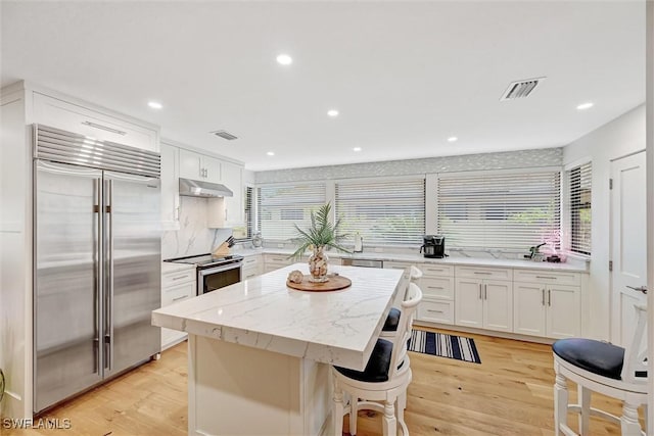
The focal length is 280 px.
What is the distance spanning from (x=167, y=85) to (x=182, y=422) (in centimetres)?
248

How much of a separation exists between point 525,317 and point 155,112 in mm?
4669

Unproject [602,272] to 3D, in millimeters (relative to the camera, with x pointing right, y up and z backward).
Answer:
(2857, -562, -2891)

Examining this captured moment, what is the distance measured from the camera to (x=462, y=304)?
3.72m

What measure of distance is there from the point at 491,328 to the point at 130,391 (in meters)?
3.99

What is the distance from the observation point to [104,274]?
240 centimetres

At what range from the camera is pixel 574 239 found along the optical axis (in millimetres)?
3605

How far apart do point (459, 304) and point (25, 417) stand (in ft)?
14.2

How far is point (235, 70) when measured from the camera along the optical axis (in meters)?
1.85

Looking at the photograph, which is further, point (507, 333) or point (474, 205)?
point (474, 205)

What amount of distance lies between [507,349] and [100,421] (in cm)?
396

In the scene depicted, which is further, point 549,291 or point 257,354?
point 549,291

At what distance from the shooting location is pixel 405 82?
79.4 inches

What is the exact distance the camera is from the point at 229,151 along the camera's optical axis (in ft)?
13.5

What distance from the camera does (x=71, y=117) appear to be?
223 centimetres

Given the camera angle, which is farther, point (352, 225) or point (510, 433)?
point (352, 225)

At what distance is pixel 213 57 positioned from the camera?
1.70 m

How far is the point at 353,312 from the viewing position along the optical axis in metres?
1.53

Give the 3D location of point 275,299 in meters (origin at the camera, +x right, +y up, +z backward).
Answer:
(-0.33, -0.52, -1.78)

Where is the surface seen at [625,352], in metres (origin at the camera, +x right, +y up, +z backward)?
(1.50, -0.68, -1.40)

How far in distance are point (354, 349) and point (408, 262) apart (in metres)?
3.13

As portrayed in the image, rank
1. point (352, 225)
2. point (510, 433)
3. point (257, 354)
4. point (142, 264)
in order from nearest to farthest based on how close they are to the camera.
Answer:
point (257, 354), point (510, 433), point (142, 264), point (352, 225)

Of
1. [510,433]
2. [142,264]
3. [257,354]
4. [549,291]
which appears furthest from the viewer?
[549,291]
